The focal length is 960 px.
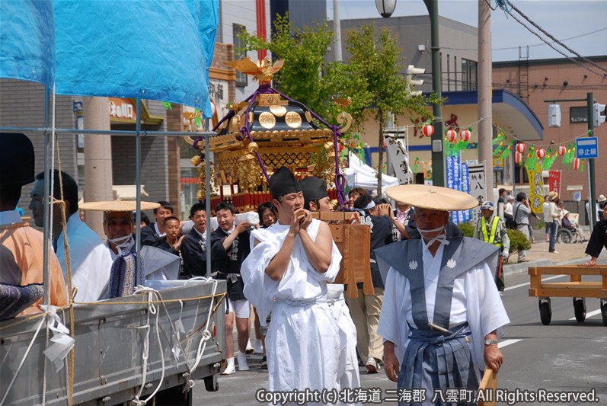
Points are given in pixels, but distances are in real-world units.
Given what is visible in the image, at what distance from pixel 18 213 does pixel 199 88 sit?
141cm

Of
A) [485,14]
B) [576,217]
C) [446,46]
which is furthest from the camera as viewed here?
[446,46]

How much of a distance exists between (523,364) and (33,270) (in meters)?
7.21

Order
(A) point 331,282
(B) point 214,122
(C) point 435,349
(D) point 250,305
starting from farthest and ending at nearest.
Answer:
1. (B) point 214,122
2. (D) point 250,305
3. (A) point 331,282
4. (C) point 435,349

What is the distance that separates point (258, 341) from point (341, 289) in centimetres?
525

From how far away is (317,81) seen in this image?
22984mm

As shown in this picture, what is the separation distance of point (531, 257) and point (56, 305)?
24042 millimetres

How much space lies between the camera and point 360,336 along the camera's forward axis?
11351 mm

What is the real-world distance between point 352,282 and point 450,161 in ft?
68.1

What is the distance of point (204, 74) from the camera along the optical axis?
6.17 m

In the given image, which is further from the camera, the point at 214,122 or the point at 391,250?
the point at 214,122

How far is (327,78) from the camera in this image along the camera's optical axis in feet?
76.6

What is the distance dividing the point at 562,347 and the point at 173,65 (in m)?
7.95

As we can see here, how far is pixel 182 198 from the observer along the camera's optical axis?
2814cm

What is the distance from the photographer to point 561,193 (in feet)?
234

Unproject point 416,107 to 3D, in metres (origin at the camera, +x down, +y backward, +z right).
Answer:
(-2.66, -26.55, 3.14)

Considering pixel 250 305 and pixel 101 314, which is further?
pixel 250 305

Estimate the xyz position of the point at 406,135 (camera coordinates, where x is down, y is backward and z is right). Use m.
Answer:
(-1.79, -25.33, 2.72)

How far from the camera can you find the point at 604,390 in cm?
936

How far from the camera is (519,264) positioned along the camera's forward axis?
2431 centimetres

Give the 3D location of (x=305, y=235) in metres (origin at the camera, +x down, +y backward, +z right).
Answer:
(0.23, -6.61, 0.01)

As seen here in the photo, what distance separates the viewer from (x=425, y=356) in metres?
5.81

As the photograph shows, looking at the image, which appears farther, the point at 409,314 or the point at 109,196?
the point at 109,196
